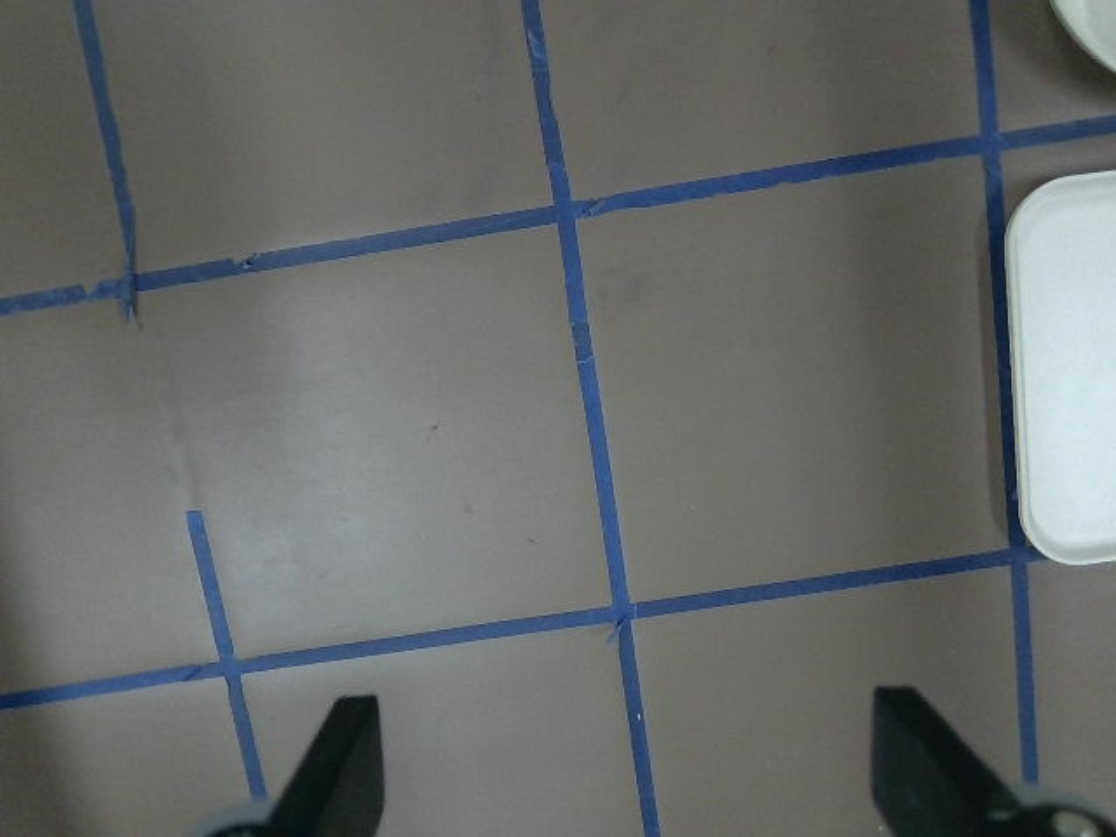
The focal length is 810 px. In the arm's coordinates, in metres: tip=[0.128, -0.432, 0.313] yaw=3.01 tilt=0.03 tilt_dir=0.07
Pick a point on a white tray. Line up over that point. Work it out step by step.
White tray: pixel (1064, 227)
Going straight down, the gripper lands at: (600, 463)
Offset right in the picture: about 0.262 m
Offset up in the picture: about 0.130 m
Picture right, in the arm's axes = (cos(yaw), sin(yaw)) = (cos(3.01), sin(3.01)) = (-0.991, 0.131)
Picture up, in the arm's axes = (-sin(yaw), cos(yaw)) = (-0.131, -0.991)
Move = offset right * picture right + offset up * picture up = 0.262 * (-0.991, 0.131) + 0.130 * (-0.131, -0.991) = (-0.277, -0.095) m
New position = tip + move = (0.128, -0.432) + (-0.277, -0.095) = (-0.149, -0.527) m
Length of the move = sqrt((-0.277)^2 + (-0.095)^2) = 0.293 m
Lined up before the move (within 0.02 m)? 0.293 >= 0.02, so no
